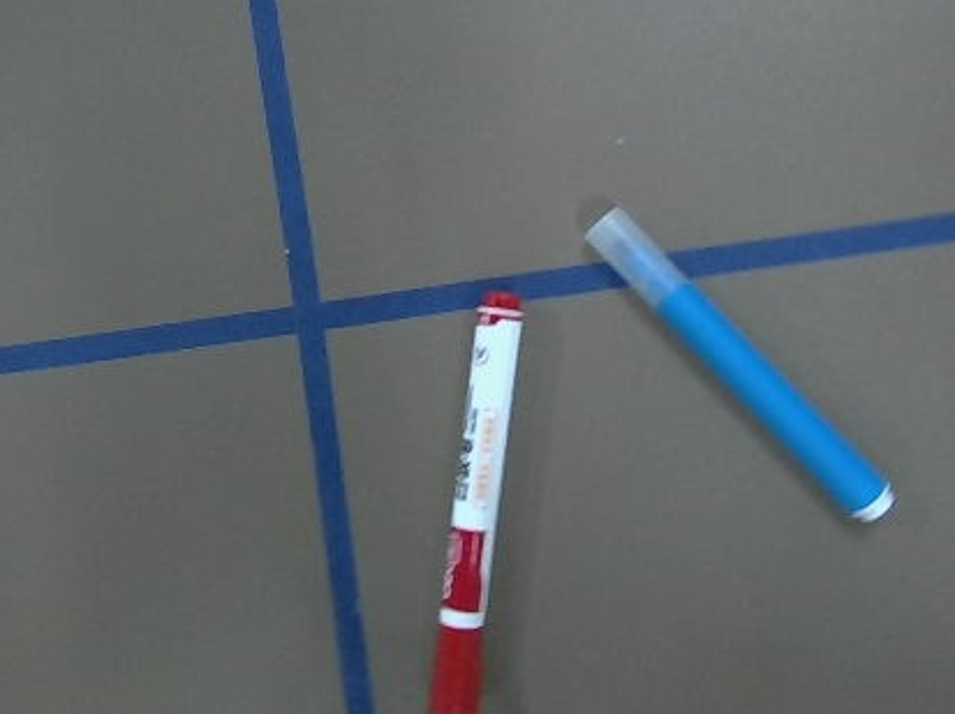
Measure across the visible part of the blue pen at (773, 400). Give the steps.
True size ~ 13.1 cm
Opposite edges: (599, 222), (883, 513)
Size in pixels = sqrt((883 - 599)**2 + (513 - 222)**2) = 407 px
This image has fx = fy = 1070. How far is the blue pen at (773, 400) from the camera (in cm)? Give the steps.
Depth = focal length * true size / size in pixels = 1070 * 13.1 / 407 = 34.4 cm
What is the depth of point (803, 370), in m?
0.358
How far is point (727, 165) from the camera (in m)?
0.364
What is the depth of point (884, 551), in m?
0.352
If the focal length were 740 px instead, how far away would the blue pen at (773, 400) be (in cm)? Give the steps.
Depth = focal length * true size / size in pixels = 740 * 13.1 / 407 = 23.8 cm
